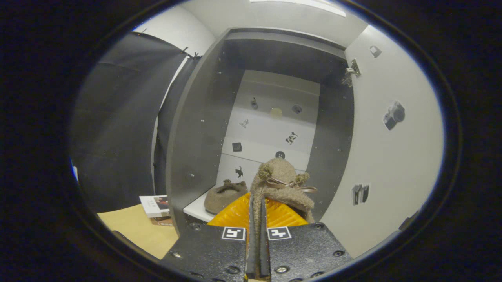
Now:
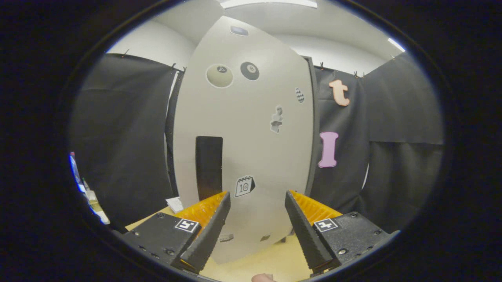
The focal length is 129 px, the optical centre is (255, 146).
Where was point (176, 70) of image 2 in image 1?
[186, 55]
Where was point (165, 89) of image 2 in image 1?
[170, 71]
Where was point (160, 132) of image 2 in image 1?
[153, 117]
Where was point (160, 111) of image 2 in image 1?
[158, 94]
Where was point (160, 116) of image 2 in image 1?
[158, 99]
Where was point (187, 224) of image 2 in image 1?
on the gripper
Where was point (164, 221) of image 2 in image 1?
on the gripper
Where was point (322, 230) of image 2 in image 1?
on the gripper
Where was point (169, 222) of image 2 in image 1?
on the gripper
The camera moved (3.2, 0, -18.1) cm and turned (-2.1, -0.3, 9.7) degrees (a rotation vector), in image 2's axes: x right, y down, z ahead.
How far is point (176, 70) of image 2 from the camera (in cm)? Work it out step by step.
In image 1: (186, 55)
Lens distortion: too large to triangulate
Estimated depth ≈ 93.1 cm
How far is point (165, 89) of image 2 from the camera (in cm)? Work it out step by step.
In image 1: (170, 71)
Lens distortion: too large to triangulate
Estimated depth ≈ 88.1 cm
